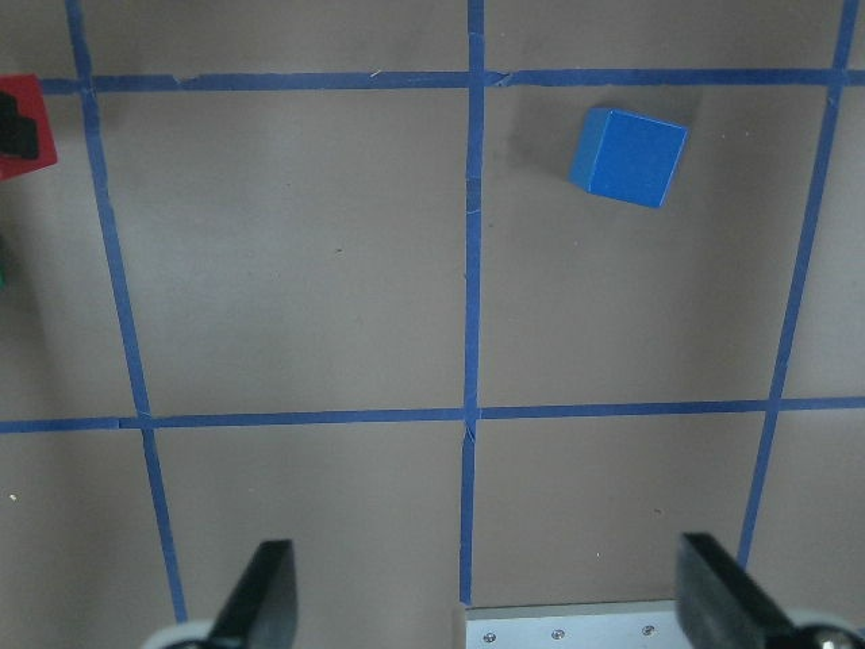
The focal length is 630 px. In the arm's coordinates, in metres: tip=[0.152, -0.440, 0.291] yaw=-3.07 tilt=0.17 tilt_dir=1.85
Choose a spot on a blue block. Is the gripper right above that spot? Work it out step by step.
Blue block: at (629, 152)
Going straight down, the gripper lands at: (436, 289)
Error right in the picture ≈ 0.114 m
Error up in the picture ≈ 0.092 m
Picture right, in the arm's axes = (cos(yaw), sin(yaw)) = (cos(-3.07), sin(-3.07)) = (-0.997, -0.072)
Picture up, in the arm's axes = (-sin(yaw), cos(yaw)) = (0.072, -0.997)
Move = error right × picture right + error up × picture up = 0.114 × (-0.997, -0.072) + 0.092 × (0.072, -0.997) = (-0.107, -0.100) m
New position = tip + move = (0.152, -0.440) + (-0.107, -0.100) = (0.045, -0.540) m
Length of the move = √((-0.107)² + (-0.100)²) = 0.146 m
Lined up (within 0.02 m)? 0.146 ≥ 0.02, so no
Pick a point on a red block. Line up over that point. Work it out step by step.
Red block: at (22, 87)
Going straight down, the gripper lands at: (436, 289)
Error right in the picture ≈ -0.226 m
Error up in the picture ≈ 0.135 m
Picture right, in the arm's axes = (cos(yaw), sin(yaw)) = (cos(-3.07), sin(-3.07)) = (-0.997, -0.072)
Picture up, in the arm's axes = (-sin(yaw), cos(yaw)) = (0.072, -0.997)
Move = error right × picture right + error up × picture up = -0.226 × (-0.997, -0.072) + 0.135 × (0.072, -0.997) = (0.235, -0.118) m
New position = tip + move = (0.152, -0.440) + (0.235, -0.118) = (0.387, -0.558) m
Length of the move = √(0.235² + (-0.118)²) = 0.263 m
Lined up before moving (within 0.02 m)? 0.263 ≥ 0.02, so no
